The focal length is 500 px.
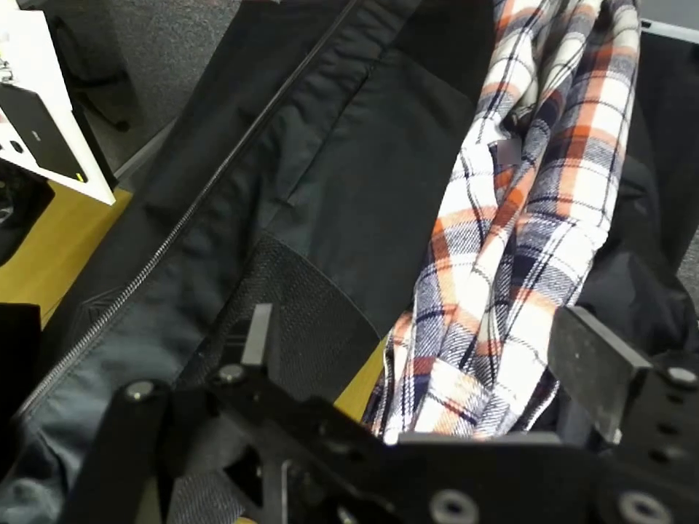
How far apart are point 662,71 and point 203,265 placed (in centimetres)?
64.3

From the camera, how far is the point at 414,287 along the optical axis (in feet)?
1.288

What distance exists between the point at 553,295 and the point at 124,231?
0.307m

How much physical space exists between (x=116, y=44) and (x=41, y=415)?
2482 mm

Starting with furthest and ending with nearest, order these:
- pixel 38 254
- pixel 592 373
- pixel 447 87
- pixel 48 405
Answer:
pixel 38 254 > pixel 447 87 > pixel 48 405 > pixel 592 373

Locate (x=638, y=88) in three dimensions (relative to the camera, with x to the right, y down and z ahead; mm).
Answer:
(351, -212, 634)

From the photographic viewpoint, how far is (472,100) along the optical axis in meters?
0.429

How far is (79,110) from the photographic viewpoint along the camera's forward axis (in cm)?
150.5

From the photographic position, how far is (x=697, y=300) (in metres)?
1.922

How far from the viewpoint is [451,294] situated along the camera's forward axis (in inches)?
14.57

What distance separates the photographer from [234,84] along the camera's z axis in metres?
0.392

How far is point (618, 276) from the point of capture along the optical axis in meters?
0.436

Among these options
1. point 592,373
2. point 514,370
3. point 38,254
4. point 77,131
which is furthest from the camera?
point 38,254

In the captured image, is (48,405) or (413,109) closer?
(48,405)

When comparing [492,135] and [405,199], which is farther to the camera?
[492,135]

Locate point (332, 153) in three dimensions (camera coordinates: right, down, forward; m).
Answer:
(-0.012, -0.076, 0.346)

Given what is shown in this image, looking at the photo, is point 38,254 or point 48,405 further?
point 38,254

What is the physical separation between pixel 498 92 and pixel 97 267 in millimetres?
350

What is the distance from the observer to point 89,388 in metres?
0.239

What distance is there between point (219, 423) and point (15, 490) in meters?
0.195

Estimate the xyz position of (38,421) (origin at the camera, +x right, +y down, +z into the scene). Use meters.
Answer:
(-0.155, 0.080, 0.239)

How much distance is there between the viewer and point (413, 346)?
0.363 meters

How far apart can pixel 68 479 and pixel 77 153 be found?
167.2cm
